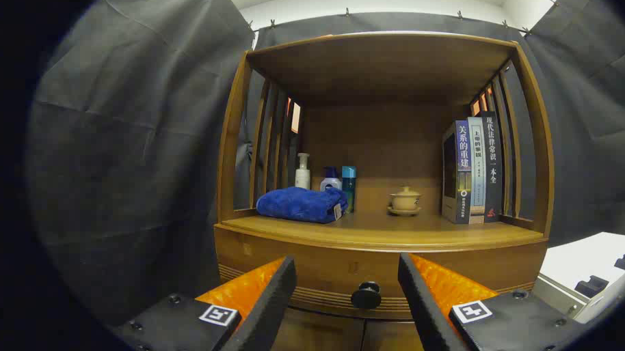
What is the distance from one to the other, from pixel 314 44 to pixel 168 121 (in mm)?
611

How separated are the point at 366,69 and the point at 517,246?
0.51 m

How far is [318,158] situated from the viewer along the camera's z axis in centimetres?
72.8

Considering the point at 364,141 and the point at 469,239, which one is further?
the point at 364,141

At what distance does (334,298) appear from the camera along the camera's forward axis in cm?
27.9

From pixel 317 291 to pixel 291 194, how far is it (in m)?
0.26

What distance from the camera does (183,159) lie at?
29.56 inches

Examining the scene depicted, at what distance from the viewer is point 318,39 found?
35.3cm

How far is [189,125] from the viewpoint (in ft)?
2.53

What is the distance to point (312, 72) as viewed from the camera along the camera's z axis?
0.49 m

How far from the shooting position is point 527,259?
0.19m

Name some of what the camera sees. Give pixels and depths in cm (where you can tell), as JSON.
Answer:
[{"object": "closed drawer", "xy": [323, 270], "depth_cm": 29.2}, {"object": "small lidded teacup", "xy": [404, 199], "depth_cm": 51.0}, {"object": "folded blue towel", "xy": [303, 203], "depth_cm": 44.4}, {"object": "white table", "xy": [595, 263]}]

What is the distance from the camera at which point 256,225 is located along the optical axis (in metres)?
0.38

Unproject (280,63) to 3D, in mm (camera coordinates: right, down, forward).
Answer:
(-84, -290, 448)

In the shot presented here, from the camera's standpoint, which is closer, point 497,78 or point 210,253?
point 497,78

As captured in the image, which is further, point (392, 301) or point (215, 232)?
point (215, 232)

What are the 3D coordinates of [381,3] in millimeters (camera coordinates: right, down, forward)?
(333, -1121, 852)

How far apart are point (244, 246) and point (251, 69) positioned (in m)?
0.42
